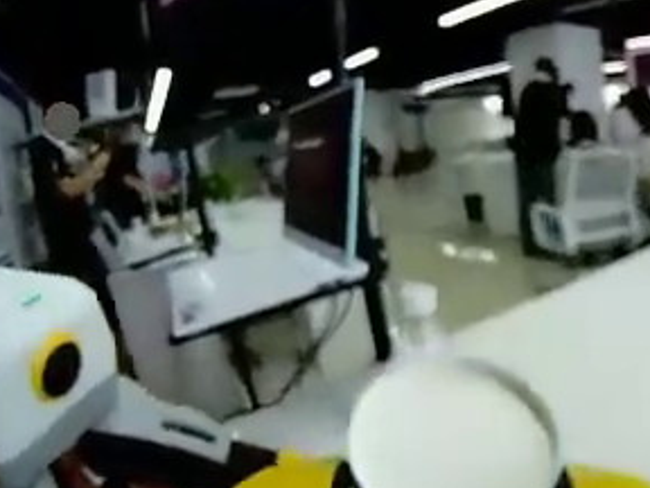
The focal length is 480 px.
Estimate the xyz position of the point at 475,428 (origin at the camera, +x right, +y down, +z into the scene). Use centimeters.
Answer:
(3.5, 4.6, 10.8)

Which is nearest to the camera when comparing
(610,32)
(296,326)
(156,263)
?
(156,263)

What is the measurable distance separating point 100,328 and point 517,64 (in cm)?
556.7

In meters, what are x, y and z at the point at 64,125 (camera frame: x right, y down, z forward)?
(-1.292, -0.553, 2.022)

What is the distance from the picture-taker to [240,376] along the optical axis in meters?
1.746

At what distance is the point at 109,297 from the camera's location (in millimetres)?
1795

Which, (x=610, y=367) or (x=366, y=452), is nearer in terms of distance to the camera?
(x=366, y=452)

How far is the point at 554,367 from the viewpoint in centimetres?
54.3

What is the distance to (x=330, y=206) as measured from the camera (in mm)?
677

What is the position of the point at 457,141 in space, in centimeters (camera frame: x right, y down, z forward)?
(143.9, -115.5, 509.9)

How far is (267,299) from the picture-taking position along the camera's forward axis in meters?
0.599

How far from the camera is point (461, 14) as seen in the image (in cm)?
478.9

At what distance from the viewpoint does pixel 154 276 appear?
5.808 feet

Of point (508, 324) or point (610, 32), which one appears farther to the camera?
point (610, 32)

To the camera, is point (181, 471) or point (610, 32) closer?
point (181, 471)

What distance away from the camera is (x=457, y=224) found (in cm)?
502.8

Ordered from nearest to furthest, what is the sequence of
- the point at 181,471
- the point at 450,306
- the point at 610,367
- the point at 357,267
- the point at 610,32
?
the point at 181,471
the point at 610,367
the point at 357,267
the point at 450,306
the point at 610,32

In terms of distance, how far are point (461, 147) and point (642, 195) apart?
2.823 metres

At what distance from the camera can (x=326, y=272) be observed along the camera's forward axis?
64.0 centimetres

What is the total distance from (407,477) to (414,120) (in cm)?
558.0

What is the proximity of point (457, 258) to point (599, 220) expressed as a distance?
167.9 cm

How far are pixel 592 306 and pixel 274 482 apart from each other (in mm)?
747

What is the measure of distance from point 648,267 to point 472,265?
2883mm
